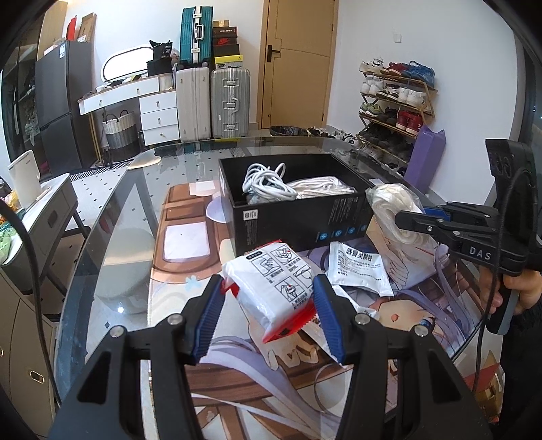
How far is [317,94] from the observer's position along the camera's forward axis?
7.213 feet

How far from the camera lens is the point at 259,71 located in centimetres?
184.6

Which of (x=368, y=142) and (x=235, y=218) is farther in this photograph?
(x=368, y=142)

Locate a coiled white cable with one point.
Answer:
(268, 184)

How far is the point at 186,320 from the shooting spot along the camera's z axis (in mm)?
76

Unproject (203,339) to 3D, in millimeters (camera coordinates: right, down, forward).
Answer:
(-28, 48, 74)

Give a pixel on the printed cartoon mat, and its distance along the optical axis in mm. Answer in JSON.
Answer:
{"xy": [175, 268], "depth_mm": 208}

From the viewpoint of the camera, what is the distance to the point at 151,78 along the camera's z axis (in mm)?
1215

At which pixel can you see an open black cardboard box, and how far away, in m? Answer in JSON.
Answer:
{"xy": [298, 220], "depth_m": 0.207}

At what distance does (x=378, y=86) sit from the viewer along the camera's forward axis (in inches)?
48.80

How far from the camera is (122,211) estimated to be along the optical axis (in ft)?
0.94

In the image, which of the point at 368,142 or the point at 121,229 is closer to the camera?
the point at 121,229

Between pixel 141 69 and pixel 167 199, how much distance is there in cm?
211.0

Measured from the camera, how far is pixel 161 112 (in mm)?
1454

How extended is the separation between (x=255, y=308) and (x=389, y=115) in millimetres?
1843

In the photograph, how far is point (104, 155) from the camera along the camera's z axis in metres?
1.57

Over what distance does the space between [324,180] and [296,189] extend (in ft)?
0.15

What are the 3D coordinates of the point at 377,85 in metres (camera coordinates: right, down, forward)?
(0.871, -1.138, 1.241)

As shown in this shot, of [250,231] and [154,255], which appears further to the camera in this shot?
[154,255]

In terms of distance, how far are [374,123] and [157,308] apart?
208.6 cm
